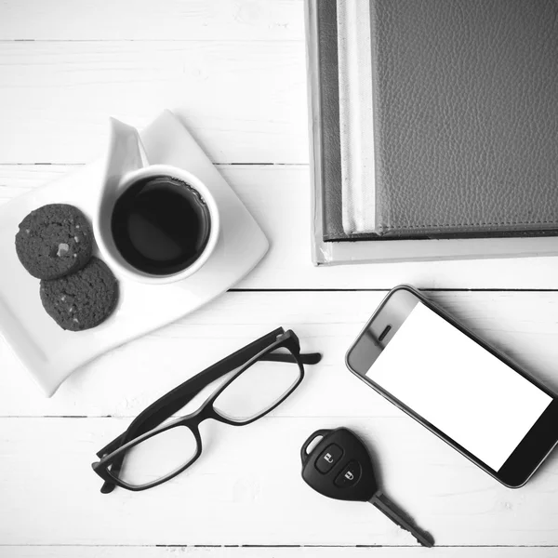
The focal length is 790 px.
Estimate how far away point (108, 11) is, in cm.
43.5
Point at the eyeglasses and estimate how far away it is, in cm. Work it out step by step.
Pixel: (224, 405)
Opposite edges: (101, 489), (298, 348)
Span in pixels = sqrt((298 - 101)**2 + (489 - 348)**2) = 242 px
True span ~ 13.8 cm
Distance from the camera = focal length * true span / span in pixels = 790 * 13.8 / 242 = 45.0 cm
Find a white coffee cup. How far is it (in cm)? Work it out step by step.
Pixel: (121, 182)
Opposite edges: (112, 121), (173, 281)
Span in pixels = sqrt((173 - 112)**2 + (281 - 121)**2) = 171 px
True span ~ 8.2 cm
Distance from the camera = focal length * true span / span in pixels = 790 * 8.2 / 171 = 37.9 cm
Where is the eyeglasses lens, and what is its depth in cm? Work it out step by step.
Pixel: (257, 390)
Opposite edges: (218, 413), (298, 366)
Span in pixels = sqrt((298 - 218)**2 + (413 - 366)**2) = 93 px
True span ~ 5.3 cm
Distance from the camera = focal length * true span / span in pixels = 790 * 5.3 / 93 = 45.0 cm
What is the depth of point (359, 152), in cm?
38.2
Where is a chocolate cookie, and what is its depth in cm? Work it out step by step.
Pixel: (81, 297)
Opposite edges: (46, 312), (116, 281)
Span in pixels = sqrt((116 - 46)**2 + (312 - 281)**2) = 77 px
True span ~ 3.9 cm
Distance from the camera = focal length * true span / span in pixels = 790 * 3.9 / 77 = 40.0 cm
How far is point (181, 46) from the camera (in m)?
0.436
